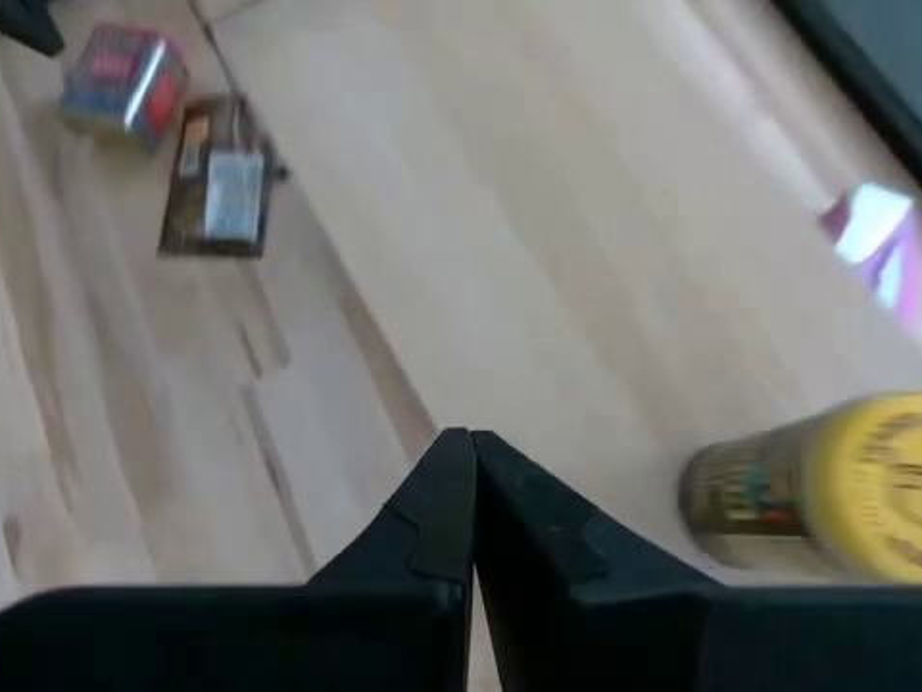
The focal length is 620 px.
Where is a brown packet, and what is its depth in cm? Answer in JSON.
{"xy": [216, 220], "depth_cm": 46.0}
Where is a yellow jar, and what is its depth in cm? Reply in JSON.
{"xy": [865, 493], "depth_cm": 14.6}
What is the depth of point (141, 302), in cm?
45.0
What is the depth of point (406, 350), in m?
0.274
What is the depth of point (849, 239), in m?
0.392
